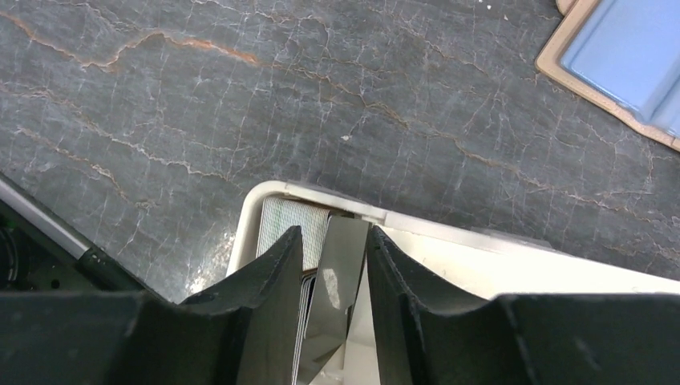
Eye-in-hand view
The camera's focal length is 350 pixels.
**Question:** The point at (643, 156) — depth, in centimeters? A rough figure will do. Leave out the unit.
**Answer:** 23

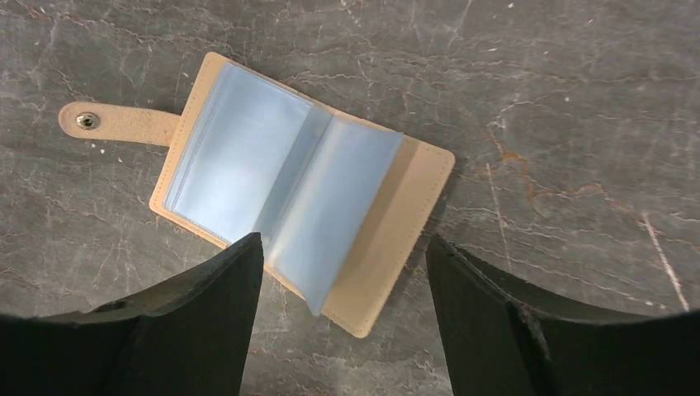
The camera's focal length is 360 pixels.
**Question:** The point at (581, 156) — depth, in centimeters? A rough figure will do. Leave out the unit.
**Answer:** 20

